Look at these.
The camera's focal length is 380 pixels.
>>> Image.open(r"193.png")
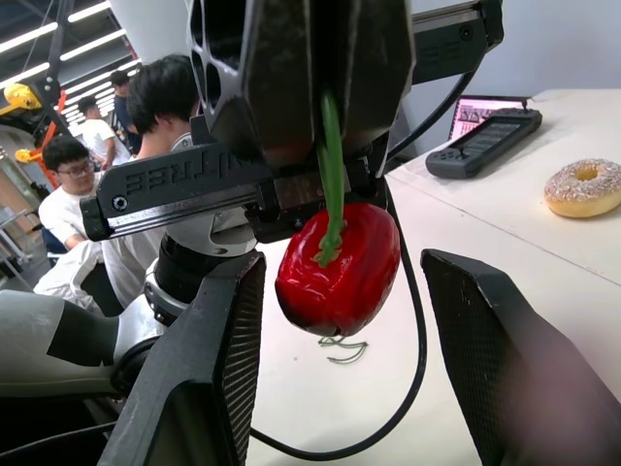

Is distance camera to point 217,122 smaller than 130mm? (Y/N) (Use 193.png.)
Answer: Y
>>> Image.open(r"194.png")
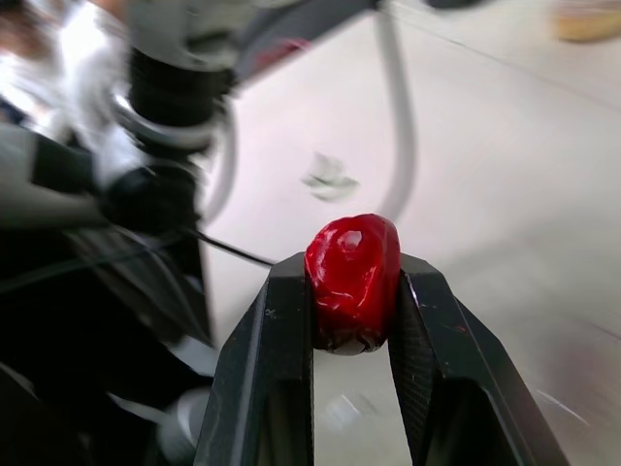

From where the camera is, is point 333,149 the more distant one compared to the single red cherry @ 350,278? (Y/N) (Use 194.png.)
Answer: Y
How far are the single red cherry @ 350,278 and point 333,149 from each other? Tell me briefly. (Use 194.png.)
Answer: Best guess: 382mm.
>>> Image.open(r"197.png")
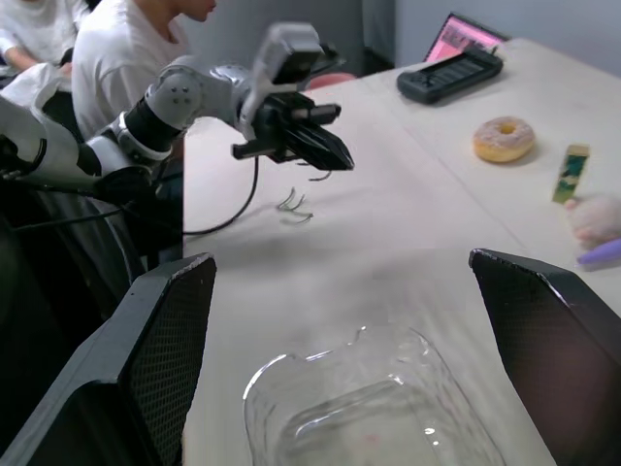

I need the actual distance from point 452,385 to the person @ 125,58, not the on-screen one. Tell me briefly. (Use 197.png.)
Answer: Roughly 906mm.
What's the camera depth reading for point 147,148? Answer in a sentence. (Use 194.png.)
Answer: That's 240mm.
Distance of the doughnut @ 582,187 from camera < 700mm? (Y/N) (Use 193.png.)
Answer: Y
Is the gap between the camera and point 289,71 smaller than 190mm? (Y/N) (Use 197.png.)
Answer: N
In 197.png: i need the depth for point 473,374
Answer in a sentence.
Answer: The depth is 331mm.
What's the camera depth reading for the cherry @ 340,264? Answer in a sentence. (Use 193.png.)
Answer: The cherry @ 340,264 sits about 80mm away.
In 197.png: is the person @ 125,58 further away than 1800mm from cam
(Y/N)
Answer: N
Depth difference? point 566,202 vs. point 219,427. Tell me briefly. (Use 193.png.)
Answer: Something like 348mm.
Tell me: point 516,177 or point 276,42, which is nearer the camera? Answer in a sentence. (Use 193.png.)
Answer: It's point 276,42.
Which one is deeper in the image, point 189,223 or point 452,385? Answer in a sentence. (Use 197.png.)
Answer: The farther one is point 189,223.
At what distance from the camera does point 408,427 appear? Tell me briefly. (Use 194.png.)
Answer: Estimated at 70mm.
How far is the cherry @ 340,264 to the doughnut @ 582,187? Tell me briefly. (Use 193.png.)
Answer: Roughly 431mm.
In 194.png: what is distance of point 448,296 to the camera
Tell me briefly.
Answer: Around 70mm.
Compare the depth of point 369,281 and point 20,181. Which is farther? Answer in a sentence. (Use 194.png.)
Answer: It would be point 20,181.
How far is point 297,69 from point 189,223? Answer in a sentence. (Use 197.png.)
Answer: That's roughly 299mm.
